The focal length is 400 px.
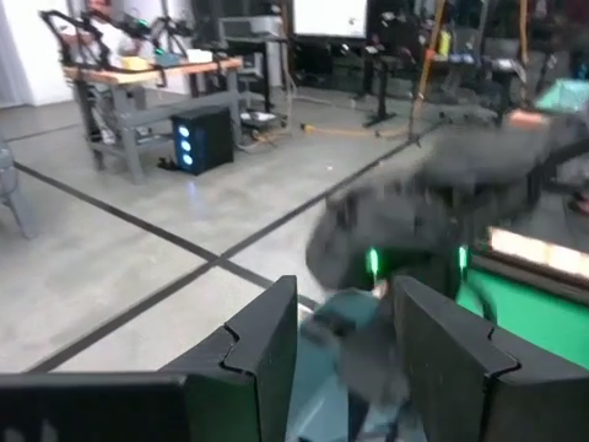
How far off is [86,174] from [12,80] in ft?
8.473

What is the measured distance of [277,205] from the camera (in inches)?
109.22

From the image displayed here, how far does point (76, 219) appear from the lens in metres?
2.661

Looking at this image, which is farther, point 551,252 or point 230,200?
point 230,200

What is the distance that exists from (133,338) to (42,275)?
79.1 centimetres

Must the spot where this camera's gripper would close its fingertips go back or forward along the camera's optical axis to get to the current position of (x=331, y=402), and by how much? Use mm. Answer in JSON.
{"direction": "forward", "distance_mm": 364}

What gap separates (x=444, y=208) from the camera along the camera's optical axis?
0.270m

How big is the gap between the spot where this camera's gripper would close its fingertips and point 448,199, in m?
0.190

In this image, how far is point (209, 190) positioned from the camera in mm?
2996

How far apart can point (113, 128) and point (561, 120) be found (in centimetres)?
343.1

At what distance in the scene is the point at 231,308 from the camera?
1.847 m

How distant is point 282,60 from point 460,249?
5.292m

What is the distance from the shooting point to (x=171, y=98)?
138.11 inches

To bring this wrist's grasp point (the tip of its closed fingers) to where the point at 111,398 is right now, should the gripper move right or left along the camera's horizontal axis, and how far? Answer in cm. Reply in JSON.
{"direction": "left", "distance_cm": 3.1}

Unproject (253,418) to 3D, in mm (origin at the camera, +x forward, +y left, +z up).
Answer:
(59, 6, -29)

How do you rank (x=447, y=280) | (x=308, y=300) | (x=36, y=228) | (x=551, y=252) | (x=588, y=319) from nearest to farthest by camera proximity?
(x=447, y=280) → (x=588, y=319) → (x=551, y=252) → (x=308, y=300) → (x=36, y=228)

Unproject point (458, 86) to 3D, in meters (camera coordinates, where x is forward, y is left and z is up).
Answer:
(4.393, -1.841, 1.509)

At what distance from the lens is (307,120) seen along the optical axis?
15.044 ft

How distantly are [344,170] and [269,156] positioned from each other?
720 millimetres

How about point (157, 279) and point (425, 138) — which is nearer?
point (157, 279)

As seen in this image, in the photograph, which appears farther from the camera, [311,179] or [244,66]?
[244,66]

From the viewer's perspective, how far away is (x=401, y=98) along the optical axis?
194.86 inches

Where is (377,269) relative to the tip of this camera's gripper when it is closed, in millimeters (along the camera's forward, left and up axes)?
(160, -42, -13)

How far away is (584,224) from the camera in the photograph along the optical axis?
6.640ft

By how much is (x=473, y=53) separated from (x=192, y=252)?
334.9 centimetres

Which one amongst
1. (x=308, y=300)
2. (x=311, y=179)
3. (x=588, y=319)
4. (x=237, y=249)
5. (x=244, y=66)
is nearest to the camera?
(x=588, y=319)

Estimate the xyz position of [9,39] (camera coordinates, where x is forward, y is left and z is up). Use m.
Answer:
(4.567, 3.203, 2.033)
